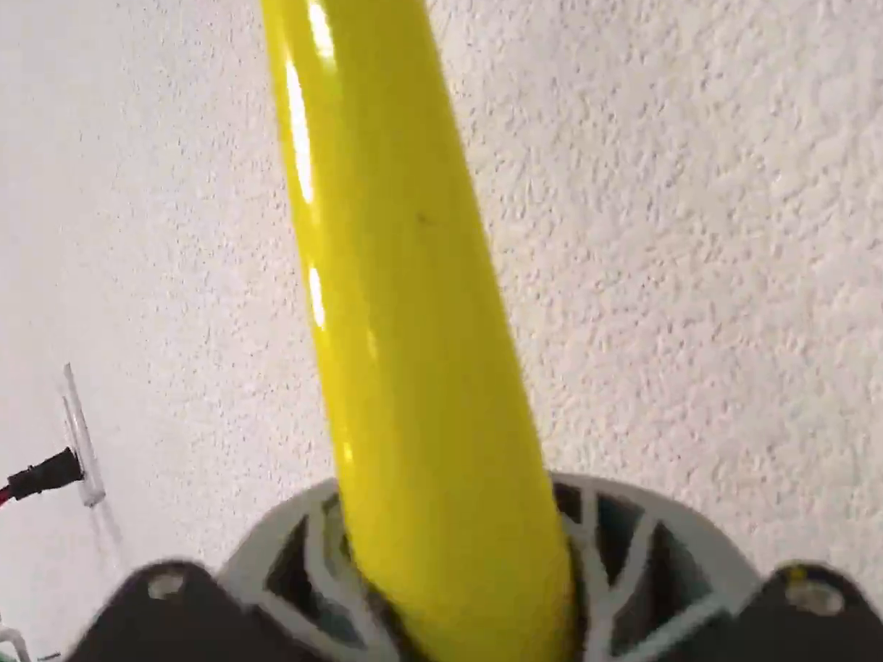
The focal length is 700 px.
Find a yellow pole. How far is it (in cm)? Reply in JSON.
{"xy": [447, 500], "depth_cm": 7.8}
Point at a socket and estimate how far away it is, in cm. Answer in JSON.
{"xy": [67, 381], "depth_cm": 57.1}
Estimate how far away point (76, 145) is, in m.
0.495
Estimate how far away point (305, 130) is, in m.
0.095
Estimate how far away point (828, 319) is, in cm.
14.7
